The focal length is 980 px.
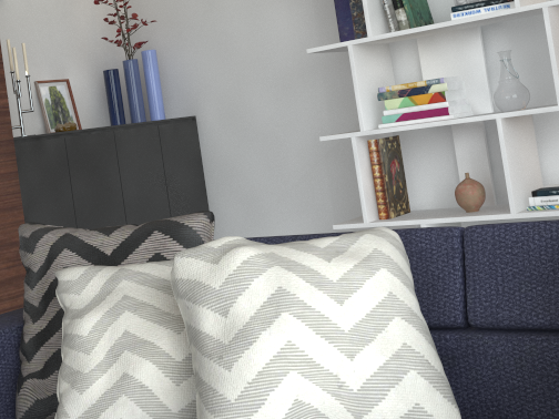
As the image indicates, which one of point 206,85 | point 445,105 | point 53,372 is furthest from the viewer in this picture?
point 206,85

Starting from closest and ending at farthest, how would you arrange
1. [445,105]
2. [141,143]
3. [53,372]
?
[53,372], [445,105], [141,143]

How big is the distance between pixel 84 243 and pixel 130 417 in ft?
1.55

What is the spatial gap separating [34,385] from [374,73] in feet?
7.79

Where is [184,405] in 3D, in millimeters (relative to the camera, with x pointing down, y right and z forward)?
(306, -151, 1598)

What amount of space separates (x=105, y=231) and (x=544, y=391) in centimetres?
88

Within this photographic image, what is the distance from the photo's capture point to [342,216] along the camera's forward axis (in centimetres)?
432

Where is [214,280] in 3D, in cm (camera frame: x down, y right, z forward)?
(11, -10, 157)

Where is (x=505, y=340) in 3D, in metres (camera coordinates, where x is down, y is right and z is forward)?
(0.20, 0.35, 1.59)

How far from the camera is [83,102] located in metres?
4.64

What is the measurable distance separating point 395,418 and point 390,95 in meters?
2.42

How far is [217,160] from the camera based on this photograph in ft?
15.4

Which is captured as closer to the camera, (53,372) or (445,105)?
(53,372)

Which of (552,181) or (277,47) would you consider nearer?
(552,181)

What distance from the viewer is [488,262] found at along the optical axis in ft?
5.34

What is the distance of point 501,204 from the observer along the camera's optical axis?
3.86 meters

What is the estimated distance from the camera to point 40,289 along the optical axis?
1.95 m

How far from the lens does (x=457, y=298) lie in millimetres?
1657

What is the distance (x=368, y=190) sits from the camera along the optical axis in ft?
12.8

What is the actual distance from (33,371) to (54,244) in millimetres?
248

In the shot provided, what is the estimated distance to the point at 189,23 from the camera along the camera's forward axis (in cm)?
466

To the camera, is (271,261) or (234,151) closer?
(271,261)

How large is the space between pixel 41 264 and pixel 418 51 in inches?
92.7
